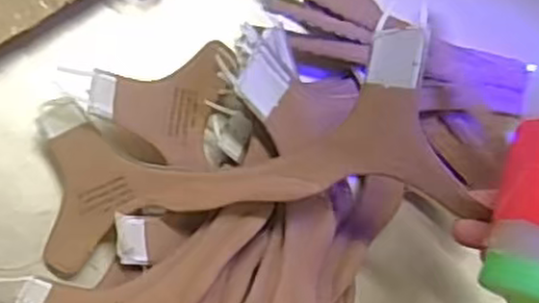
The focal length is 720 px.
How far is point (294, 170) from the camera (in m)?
0.37
